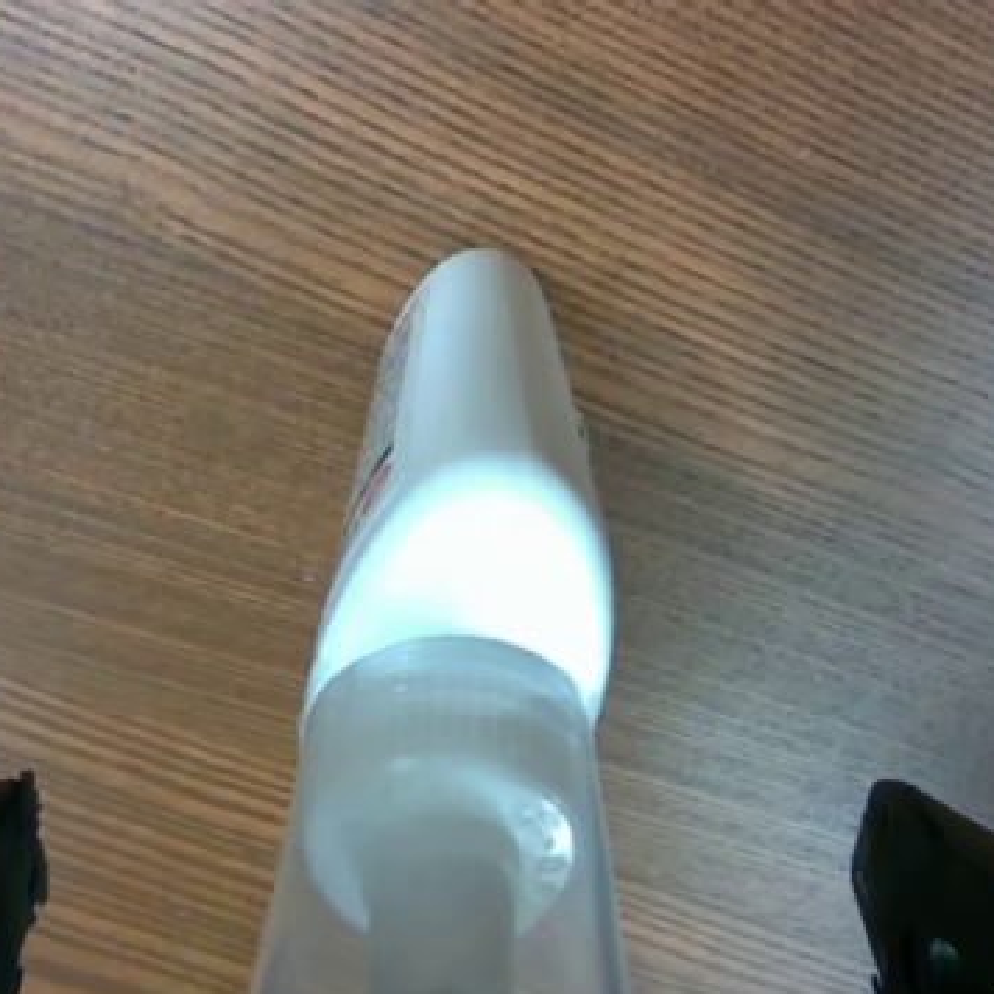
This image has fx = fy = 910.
Operator: Is the bottle at (442, 897) inside 1 cm of the manipulator's finger tips? (yes/no)
Robot: No
